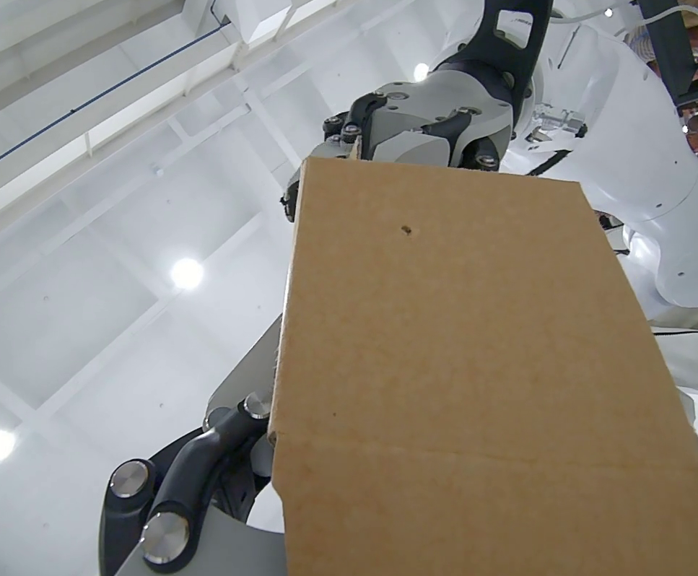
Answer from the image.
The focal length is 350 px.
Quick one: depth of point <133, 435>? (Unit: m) 3.228 metres
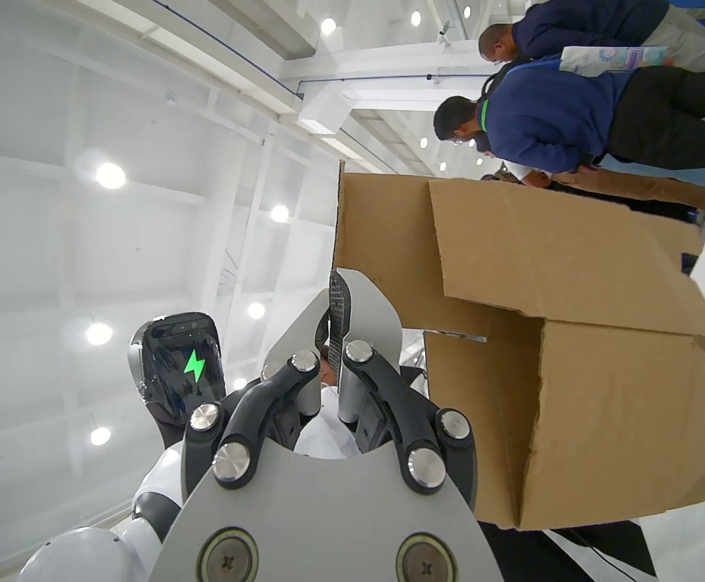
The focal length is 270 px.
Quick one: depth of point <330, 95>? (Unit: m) 2.926 metres
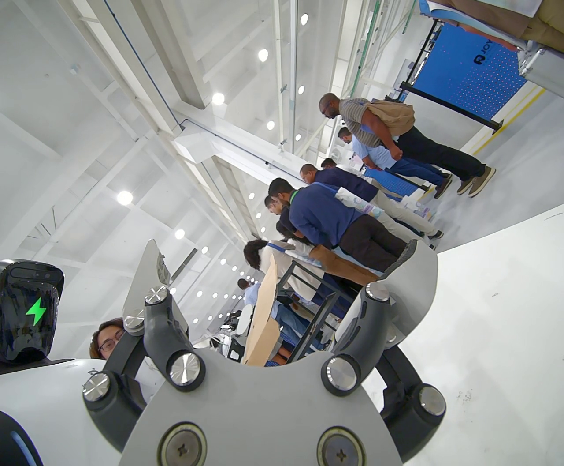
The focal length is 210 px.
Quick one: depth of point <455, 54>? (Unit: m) 1.963 metres
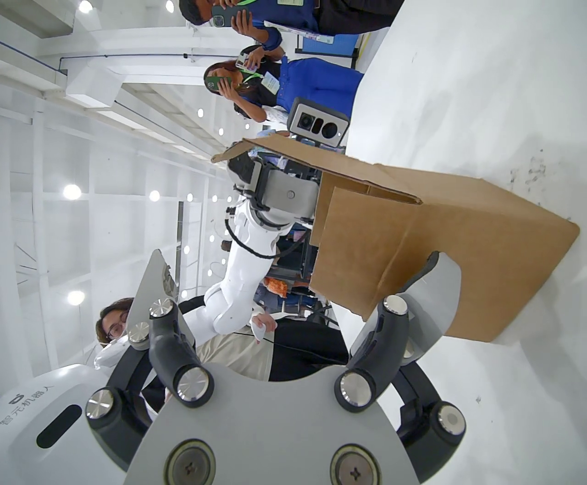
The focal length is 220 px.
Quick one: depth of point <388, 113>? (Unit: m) 0.364 metres
